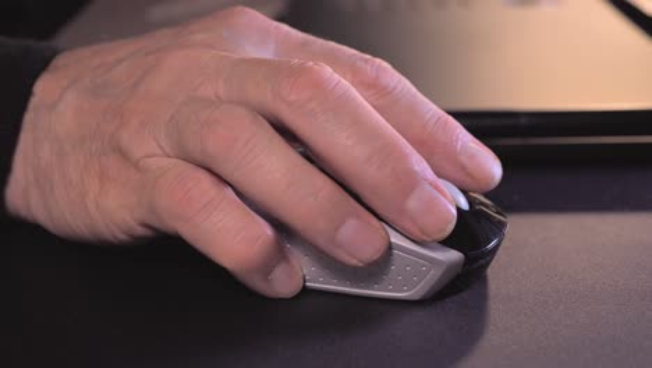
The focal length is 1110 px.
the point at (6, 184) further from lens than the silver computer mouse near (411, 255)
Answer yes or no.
Yes.

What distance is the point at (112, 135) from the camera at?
Roughly 40.4 cm.

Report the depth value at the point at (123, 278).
Roughly 39.2 cm.

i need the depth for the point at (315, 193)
Roughly 35.9 cm.

